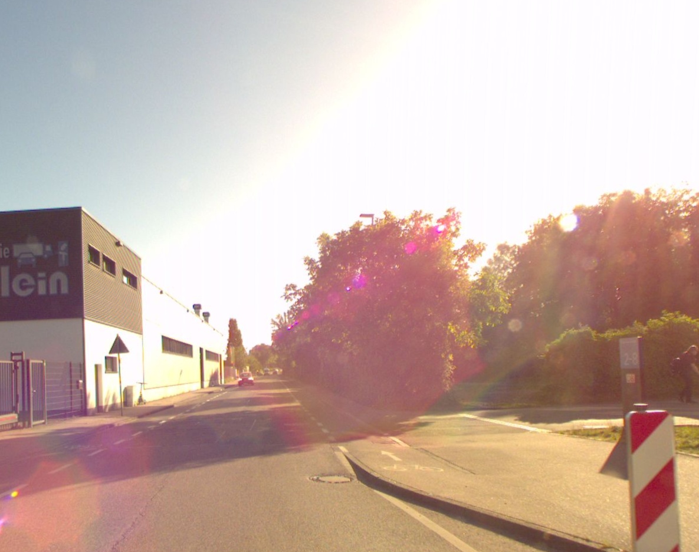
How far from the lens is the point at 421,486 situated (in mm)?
7220

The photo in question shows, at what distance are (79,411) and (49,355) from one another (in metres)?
2.56

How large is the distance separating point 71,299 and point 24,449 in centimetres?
1057

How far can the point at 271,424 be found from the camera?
54.6 ft

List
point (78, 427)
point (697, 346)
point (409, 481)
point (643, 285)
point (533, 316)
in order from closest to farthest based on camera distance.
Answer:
point (409, 481)
point (78, 427)
point (697, 346)
point (643, 285)
point (533, 316)

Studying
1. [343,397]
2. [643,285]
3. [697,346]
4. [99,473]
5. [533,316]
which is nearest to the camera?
[99,473]

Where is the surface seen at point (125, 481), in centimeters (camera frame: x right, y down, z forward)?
(-328, 295, 767)

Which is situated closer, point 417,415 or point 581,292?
point 417,415

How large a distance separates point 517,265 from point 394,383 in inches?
2127

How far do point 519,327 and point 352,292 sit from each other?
1837 inches

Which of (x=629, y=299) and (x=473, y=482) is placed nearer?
(x=473, y=482)

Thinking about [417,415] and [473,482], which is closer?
[473,482]

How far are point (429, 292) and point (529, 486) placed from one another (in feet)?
50.7

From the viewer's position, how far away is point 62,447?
11937 mm

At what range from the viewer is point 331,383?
44.2 meters

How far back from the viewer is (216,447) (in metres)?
11.4

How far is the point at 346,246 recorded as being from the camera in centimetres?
2554

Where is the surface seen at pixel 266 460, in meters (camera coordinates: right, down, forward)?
(-1.46, 3.21, 9.78)

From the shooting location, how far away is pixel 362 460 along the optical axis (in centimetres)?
977

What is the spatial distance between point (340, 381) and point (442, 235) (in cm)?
1592

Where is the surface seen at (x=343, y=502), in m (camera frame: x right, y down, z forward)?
(-0.07, 2.62, 6.55)

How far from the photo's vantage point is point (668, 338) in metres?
23.0

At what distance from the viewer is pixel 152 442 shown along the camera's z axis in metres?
12.6
